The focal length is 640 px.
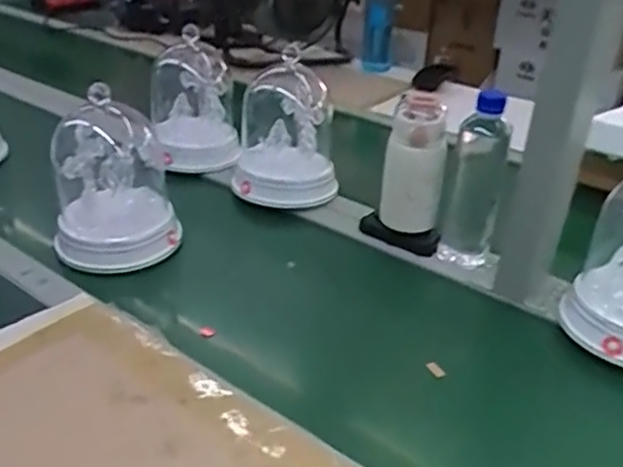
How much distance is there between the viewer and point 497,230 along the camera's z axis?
774 millimetres

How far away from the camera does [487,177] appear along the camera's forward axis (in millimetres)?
740

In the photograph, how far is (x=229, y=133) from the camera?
3.421 feet

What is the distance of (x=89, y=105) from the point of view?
28.09 inches

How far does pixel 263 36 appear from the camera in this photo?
60.71 inches

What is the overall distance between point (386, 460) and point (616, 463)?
0.373 metres

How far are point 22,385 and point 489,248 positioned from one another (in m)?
0.537

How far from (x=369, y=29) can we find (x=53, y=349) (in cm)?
106.6

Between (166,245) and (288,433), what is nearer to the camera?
(288,433)

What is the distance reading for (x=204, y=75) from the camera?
1032 mm

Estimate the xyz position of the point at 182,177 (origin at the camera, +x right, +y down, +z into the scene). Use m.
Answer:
(-0.196, -0.085, 0.975)

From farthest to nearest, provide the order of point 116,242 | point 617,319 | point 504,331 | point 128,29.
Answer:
1. point 128,29
2. point 504,331
3. point 116,242
4. point 617,319

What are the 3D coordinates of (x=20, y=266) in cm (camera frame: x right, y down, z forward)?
(-34.3, 3.9, 75.6)

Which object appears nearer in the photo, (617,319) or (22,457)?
(22,457)

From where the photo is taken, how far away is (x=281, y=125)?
95.6cm

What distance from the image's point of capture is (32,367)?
0.603 metres

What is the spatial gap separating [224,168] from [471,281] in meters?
0.458

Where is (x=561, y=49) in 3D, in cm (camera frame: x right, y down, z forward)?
(22.7, -16.7, 58.1)

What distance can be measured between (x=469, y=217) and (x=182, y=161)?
45.6 cm

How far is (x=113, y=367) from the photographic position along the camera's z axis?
1.998 feet

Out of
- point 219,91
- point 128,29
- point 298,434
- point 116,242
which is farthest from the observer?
point 128,29

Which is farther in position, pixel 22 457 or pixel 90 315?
pixel 90 315

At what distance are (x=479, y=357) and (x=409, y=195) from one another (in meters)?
0.260
